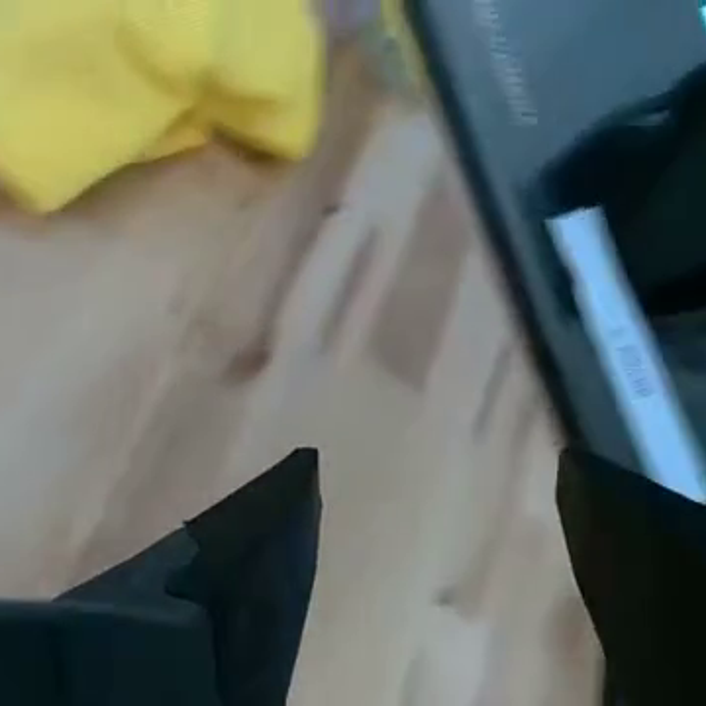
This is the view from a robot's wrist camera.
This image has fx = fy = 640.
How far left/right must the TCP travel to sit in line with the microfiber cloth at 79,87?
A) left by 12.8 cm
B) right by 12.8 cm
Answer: A
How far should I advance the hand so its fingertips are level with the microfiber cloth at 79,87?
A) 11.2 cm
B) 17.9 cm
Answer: B
